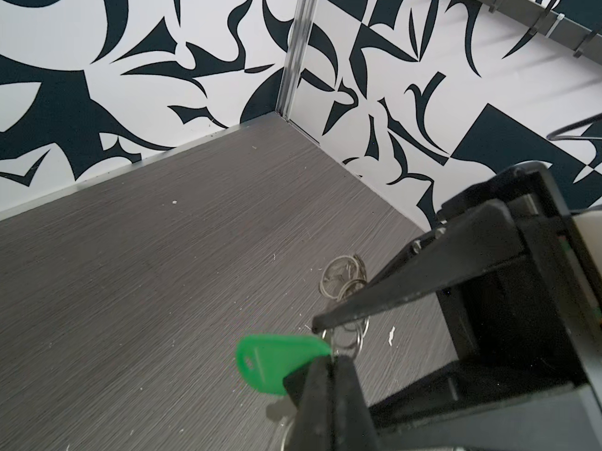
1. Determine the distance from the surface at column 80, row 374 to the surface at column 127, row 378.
5.2 centimeters
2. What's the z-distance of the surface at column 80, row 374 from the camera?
42.2 centimeters
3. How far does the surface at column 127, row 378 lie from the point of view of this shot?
43.0 centimeters
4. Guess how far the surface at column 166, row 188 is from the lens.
62.5 centimeters
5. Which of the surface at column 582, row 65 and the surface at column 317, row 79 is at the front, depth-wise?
the surface at column 582, row 65
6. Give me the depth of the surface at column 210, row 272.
54.2 centimeters
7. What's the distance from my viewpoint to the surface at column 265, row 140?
79.6 centimeters
